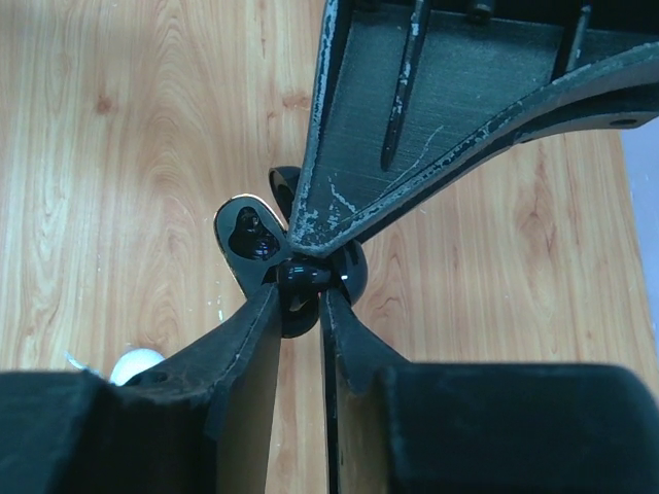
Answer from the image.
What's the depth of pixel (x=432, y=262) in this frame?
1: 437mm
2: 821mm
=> 1
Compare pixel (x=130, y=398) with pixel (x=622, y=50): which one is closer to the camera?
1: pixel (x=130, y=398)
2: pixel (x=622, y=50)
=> 1
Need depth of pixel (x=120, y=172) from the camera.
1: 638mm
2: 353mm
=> 2
